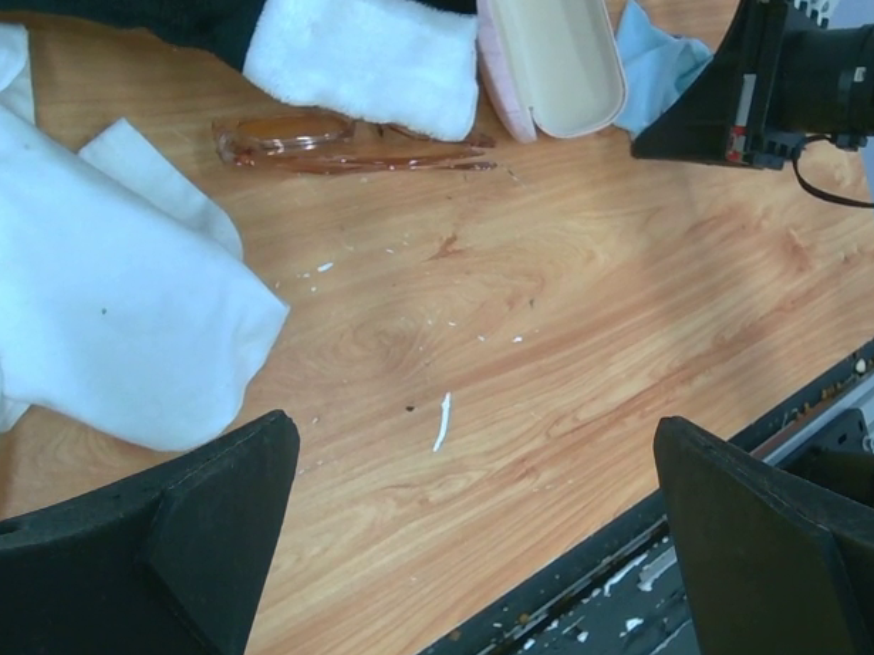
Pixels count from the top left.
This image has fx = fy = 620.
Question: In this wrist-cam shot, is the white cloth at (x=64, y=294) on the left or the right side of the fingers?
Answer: Left.

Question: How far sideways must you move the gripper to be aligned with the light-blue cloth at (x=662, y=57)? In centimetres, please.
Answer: Right by 12.7 cm.

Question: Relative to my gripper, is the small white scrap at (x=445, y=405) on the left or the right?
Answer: Left.

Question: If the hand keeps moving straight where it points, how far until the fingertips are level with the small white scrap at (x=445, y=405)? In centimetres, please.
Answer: 11.8 cm.

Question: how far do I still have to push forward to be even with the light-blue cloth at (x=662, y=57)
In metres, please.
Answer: 0.368 m.

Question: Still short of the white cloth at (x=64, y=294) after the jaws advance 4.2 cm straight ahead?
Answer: Yes.

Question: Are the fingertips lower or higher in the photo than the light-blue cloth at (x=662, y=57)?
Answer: Lower.

